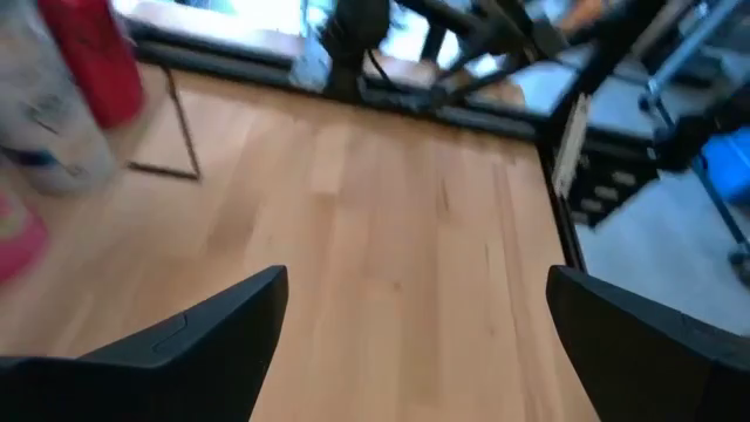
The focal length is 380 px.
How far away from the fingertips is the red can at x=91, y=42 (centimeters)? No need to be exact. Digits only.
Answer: 30
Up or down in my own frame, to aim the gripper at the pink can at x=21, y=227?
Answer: down
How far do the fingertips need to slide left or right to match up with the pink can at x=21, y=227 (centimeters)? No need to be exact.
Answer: left: 23
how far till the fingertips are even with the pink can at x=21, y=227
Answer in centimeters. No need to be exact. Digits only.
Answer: 12
